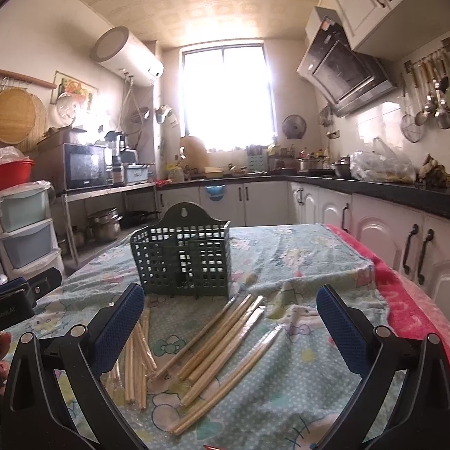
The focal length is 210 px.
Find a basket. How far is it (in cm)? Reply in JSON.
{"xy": [181, 255], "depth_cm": 35.9}
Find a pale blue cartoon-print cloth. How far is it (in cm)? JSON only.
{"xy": [295, 393], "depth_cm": 15.6}
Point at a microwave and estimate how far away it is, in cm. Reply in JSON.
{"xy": [70, 166], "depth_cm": 85.2}
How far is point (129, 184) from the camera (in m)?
1.580
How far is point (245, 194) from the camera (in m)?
1.913
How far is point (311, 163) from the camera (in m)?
1.682
